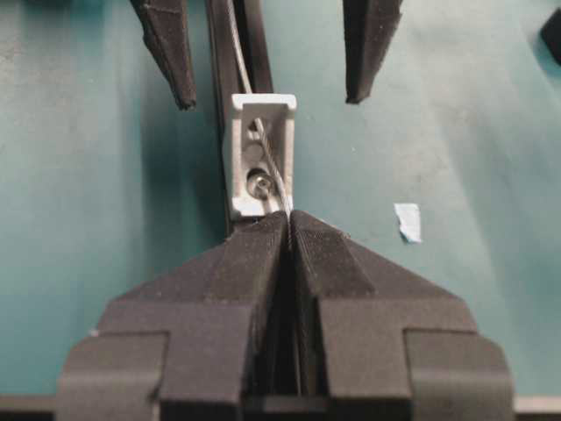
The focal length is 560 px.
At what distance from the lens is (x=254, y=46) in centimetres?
21.0

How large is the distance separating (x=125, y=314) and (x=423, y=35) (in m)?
0.24

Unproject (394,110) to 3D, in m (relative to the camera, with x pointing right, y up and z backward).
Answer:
(0.056, 0.045, -0.256)

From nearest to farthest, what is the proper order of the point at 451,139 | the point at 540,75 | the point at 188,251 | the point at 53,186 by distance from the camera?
the point at 188,251, the point at 53,186, the point at 451,139, the point at 540,75

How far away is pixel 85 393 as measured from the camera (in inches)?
3.36

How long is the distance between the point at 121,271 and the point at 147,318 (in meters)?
0.02

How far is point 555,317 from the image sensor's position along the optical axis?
0.296 feet

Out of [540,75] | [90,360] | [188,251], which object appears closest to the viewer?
[90,360]

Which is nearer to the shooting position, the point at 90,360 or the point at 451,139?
the point at 90,360

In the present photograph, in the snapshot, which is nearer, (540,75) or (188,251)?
(188,251)

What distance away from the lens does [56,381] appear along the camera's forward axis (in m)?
0.09

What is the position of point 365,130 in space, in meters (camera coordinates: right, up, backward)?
(0.041, 0.034, -0.246)

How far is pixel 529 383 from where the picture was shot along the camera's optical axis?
87 mm

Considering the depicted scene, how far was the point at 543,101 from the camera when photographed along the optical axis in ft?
0.91

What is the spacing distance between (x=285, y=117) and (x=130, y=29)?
0.398 ft

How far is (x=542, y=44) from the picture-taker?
0.989 ft

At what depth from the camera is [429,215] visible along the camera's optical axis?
229 millimetres

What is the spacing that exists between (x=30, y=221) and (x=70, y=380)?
0.12 meters

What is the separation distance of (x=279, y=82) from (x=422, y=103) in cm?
6.9

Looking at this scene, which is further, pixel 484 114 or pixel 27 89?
pixel 484 114

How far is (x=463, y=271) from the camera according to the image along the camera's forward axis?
0.11m

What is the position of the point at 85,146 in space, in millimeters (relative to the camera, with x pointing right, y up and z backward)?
(-71, 23, -214)
